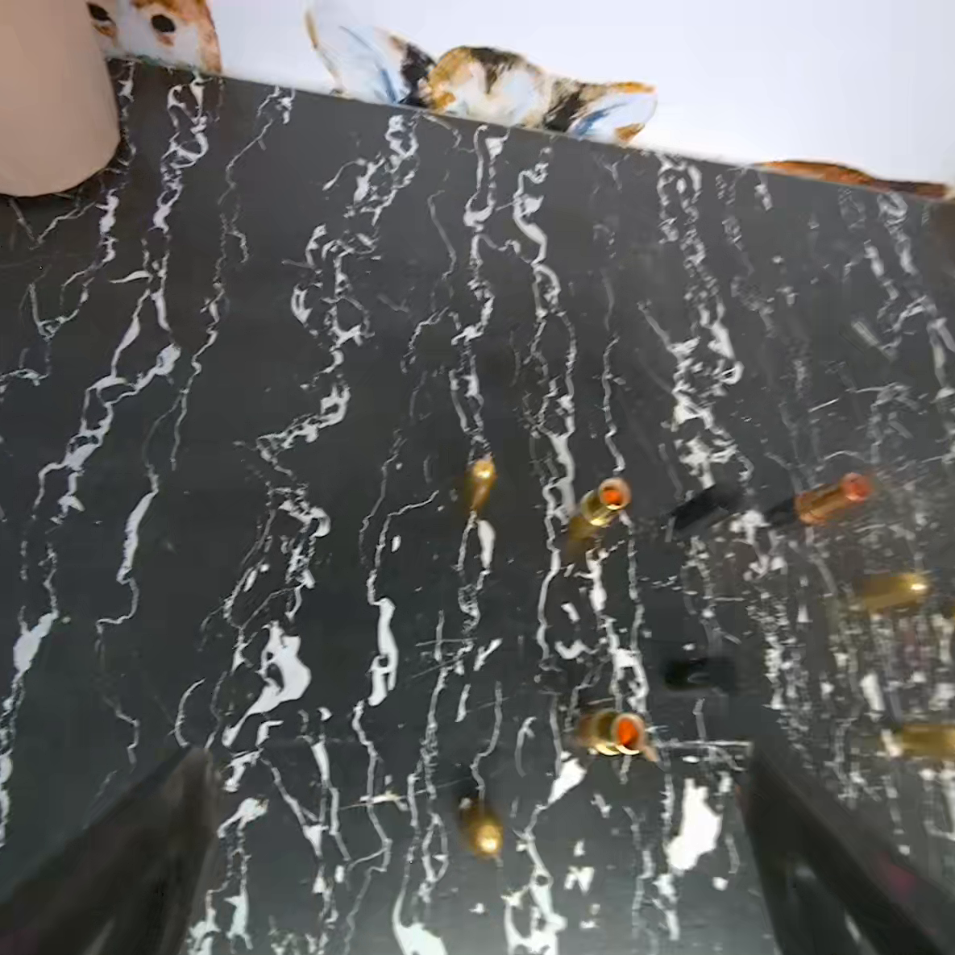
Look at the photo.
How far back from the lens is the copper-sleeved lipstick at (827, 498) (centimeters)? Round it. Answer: The distance from the camera to the copper-sleeved lipstick at (827, 498) is 31 cm.
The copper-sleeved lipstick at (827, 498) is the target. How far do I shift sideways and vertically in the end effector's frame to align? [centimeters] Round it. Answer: The in-plane displacement from the gripper axis to the copper-sleeved lipstick at (827, 498) amounts to 20 cm to the right and 7 cm down.
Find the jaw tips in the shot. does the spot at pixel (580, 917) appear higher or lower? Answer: The spot at pixel (580, 917) is lower in the shot.
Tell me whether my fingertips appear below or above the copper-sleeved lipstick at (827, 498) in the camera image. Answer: The fingertips appear below the copper-sleeved lipstick at (827, 498) in the camera image.
